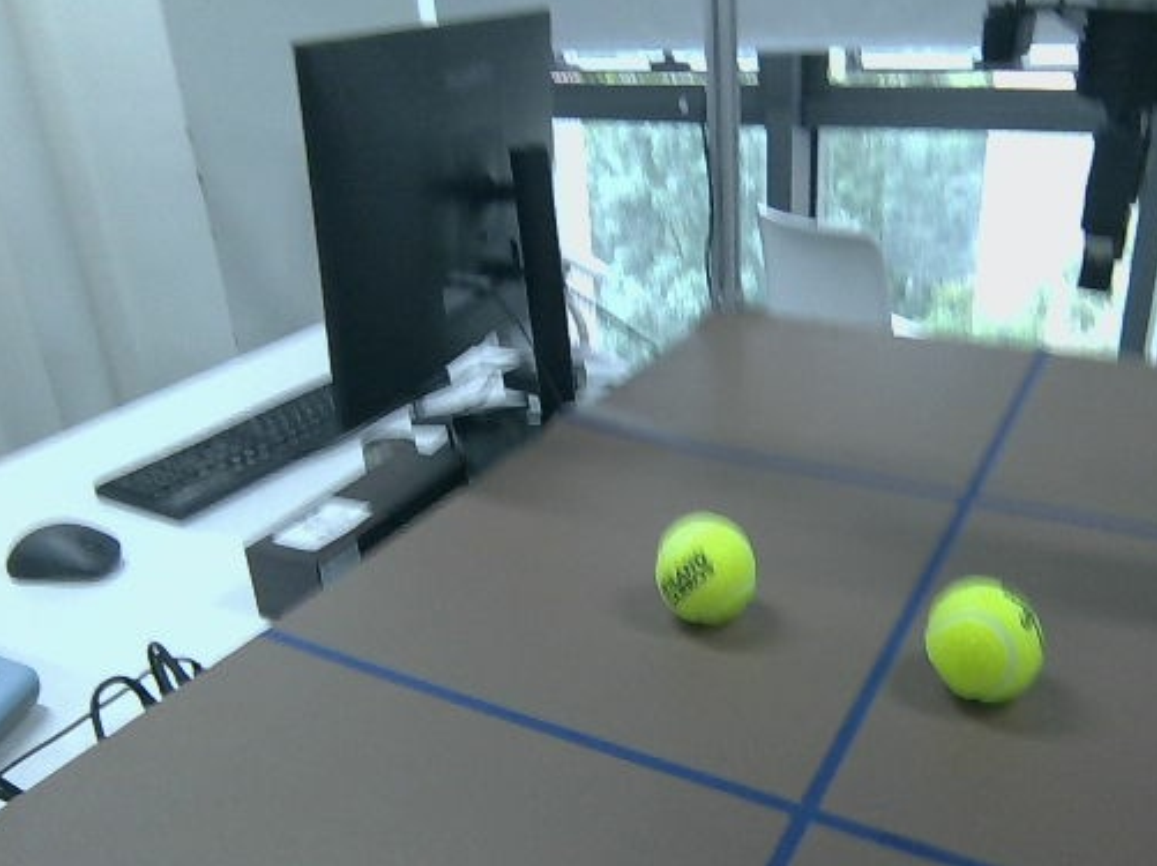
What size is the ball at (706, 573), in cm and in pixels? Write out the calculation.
Physical span ≈ 7.7 cm
Endpoints: (706, 511), (706, 624)
Span in pixels = 624 - 511 = 113 px
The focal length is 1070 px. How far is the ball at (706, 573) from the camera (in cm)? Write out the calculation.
Distance = focal length × physical span / span in pixels = 1070 × 7.7 / 113 = 72.9 cm
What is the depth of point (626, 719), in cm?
64.4
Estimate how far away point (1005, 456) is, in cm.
95.5
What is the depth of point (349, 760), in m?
0.615
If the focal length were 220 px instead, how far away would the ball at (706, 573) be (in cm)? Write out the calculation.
Distance = focal length × physical span / span in pixels = 220 × 7.7 / 113 = 15.0 cm
